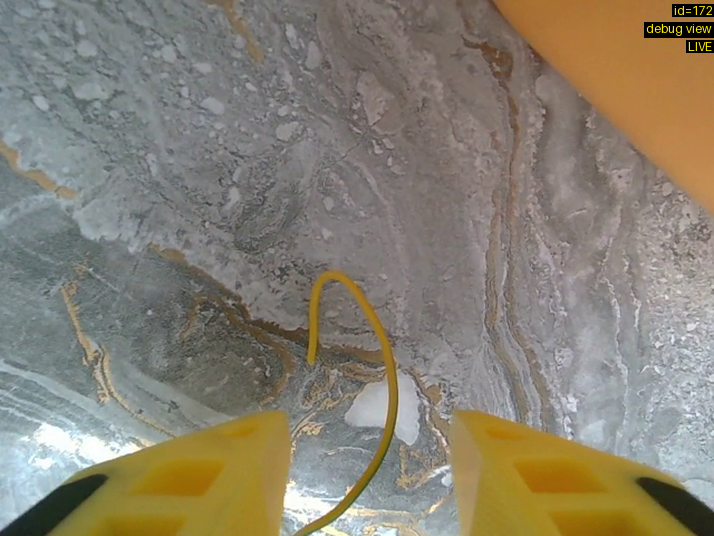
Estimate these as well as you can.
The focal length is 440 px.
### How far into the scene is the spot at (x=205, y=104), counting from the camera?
9.0 cm.

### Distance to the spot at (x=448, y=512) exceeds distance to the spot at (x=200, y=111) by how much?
3.2 cm.

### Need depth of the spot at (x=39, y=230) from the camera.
8.5 cm.

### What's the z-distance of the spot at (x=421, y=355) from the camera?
11.3 cm.

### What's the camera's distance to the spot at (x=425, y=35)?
10.1 cm.

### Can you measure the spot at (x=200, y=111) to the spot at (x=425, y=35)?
5.4 cm.

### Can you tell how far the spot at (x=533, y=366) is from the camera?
12.3 cm.

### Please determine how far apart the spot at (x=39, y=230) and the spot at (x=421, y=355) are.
8.9 cm.

